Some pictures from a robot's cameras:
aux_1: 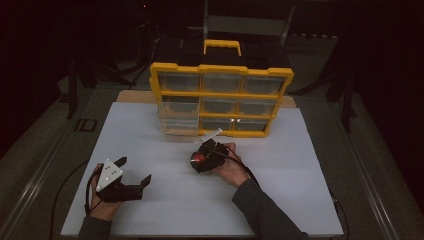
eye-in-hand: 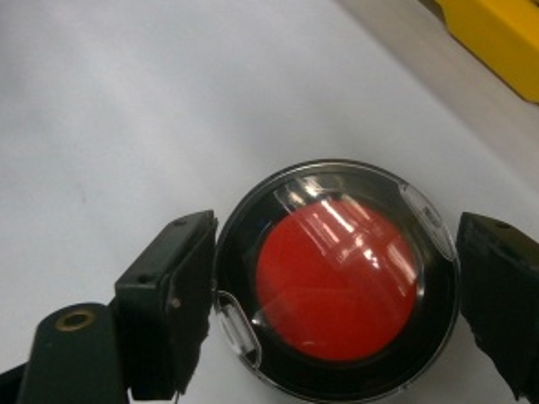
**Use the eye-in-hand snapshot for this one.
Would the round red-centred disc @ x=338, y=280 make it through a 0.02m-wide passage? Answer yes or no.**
No

